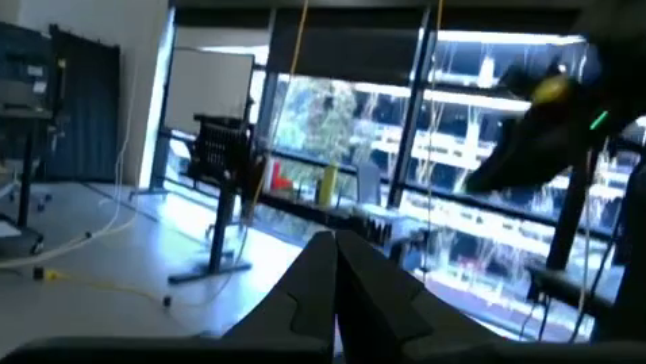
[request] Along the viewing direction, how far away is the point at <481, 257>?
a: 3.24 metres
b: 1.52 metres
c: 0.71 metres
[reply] a: 3.24 metres
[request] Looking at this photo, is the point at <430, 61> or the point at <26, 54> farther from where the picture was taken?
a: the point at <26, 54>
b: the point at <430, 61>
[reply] b: the point at <430, 61>
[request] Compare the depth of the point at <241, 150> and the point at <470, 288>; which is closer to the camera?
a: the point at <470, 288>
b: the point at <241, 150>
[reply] b: the point at <241, 150>
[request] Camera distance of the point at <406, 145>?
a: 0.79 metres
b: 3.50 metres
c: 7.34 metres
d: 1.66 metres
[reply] b: 3.50 metres
